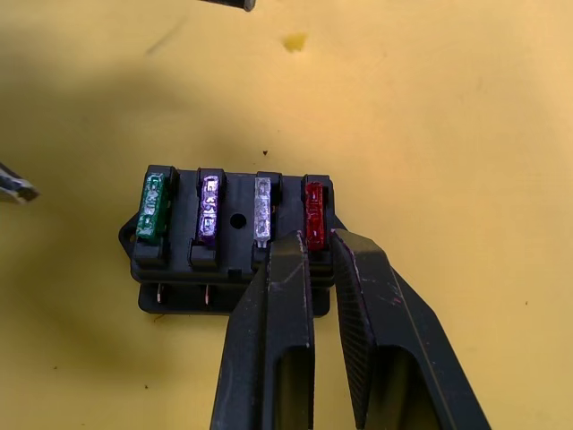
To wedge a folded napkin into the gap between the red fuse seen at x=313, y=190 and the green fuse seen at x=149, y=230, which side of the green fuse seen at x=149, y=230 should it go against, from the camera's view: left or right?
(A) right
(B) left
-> A
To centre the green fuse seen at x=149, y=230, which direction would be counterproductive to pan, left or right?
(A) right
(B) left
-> A
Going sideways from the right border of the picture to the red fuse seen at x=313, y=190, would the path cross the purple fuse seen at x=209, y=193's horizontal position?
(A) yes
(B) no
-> B
